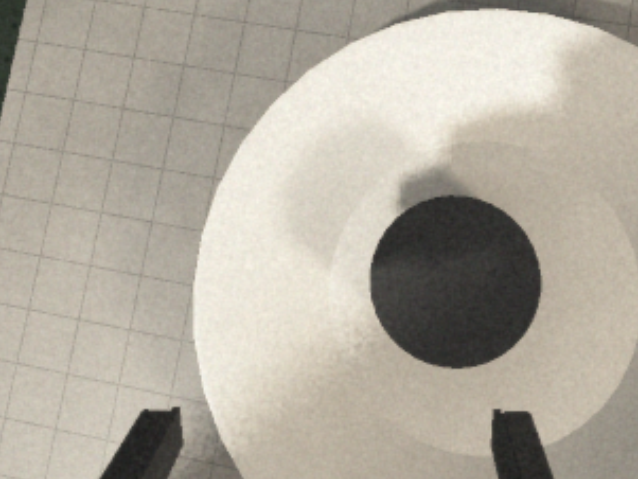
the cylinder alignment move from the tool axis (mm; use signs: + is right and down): +29, -6
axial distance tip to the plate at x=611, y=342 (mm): 71
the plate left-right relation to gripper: right
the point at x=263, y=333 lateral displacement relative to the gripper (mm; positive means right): -30
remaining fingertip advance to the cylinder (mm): 54
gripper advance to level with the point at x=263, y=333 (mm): 71
